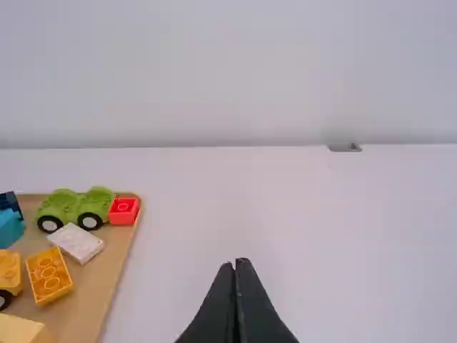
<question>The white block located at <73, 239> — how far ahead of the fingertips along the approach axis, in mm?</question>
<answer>~192 millimeters</answer>
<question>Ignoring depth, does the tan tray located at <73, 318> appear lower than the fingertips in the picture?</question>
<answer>yes</answer>
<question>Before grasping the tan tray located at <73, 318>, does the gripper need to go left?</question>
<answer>yes</answer>
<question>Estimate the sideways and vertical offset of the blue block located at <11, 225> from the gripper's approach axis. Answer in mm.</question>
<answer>273 millimeters left / 132 millimeters down</answer>
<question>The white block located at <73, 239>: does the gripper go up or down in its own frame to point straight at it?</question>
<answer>down</answer>
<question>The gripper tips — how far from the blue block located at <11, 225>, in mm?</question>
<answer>~366 millimeters</answer>
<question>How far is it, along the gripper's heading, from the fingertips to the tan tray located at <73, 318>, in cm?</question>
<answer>~10.7 centimeters</answer>
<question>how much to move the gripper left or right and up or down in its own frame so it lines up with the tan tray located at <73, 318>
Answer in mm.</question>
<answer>155 millimeters left / 168 millimeters down</answer>
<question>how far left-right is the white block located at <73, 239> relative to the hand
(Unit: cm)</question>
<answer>19.2 centimeters left</answer>
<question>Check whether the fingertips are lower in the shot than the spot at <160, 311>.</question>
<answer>no</answer>
